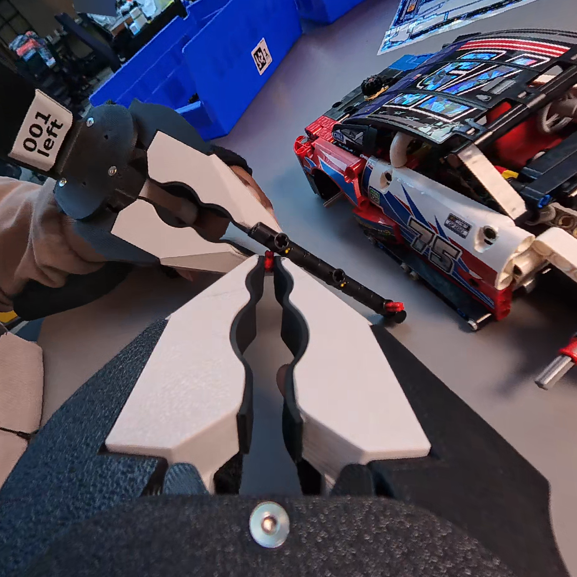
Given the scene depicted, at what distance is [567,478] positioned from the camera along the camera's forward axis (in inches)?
4.67

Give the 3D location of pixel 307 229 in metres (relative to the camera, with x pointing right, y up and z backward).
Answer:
(0.013, 0.044, -0.254)

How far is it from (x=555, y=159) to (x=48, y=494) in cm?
18.3

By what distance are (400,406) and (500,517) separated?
23 millimetres

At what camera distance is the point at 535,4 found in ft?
0.984

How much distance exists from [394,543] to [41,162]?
240 millimetres

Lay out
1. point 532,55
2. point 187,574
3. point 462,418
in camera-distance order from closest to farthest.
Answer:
1. point 187,574
2. point 462,418
3. point 532,55

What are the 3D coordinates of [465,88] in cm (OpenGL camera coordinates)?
(7.7, 8.9, -15.3)

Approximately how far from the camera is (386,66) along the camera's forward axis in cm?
35.4

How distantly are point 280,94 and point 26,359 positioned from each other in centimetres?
41.2

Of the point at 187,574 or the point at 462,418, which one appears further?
the point at 462,418

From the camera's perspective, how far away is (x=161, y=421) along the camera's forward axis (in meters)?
0.067

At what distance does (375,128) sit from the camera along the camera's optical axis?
6.97 inches

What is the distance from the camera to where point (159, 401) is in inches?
2.79

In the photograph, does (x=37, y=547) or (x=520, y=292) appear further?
(x=520, y=292)

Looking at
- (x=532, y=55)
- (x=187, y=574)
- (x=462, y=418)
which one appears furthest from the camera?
(x=532, y=55)

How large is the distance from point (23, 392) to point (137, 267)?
5.64 inches

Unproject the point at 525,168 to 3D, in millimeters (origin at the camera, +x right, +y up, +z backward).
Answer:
(93, 47, -138)

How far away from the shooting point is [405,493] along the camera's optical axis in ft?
0.190

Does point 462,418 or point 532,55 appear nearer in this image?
point 462,418

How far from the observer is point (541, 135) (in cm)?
17.6

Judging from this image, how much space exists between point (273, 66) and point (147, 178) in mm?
393

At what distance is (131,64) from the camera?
1.676 ft
